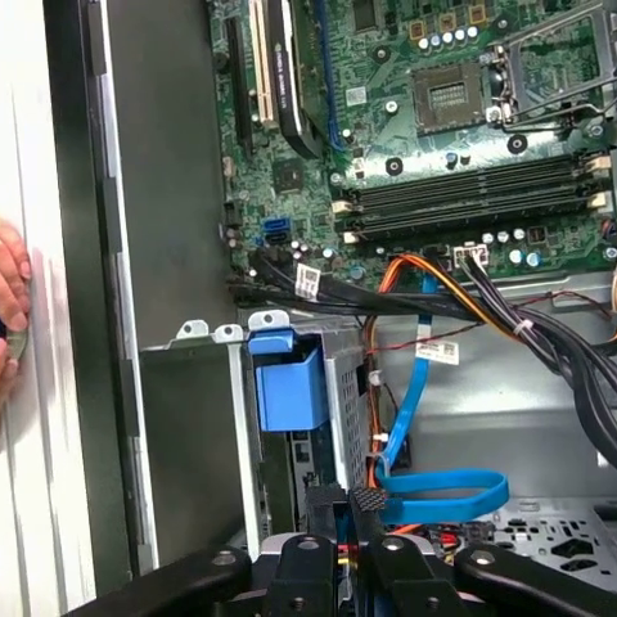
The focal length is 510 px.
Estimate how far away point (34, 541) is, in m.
0.435
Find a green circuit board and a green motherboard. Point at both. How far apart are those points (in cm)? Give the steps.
Green circuit board: pixel (382, 63), depth ≈ 33.4 cm
Green motherboard: pixel (422, 167), depth ≈ 32.7 cm
Difference across the image ≈ 7.5 cm
Depth difference = 33.4 - 32.7 = 0.7 cm
Distance = √(difference across the image² + depth difference²) = √(7.5² + 0.7²) = 7.5 cm
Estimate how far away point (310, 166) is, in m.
0.347
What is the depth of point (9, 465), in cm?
44.2
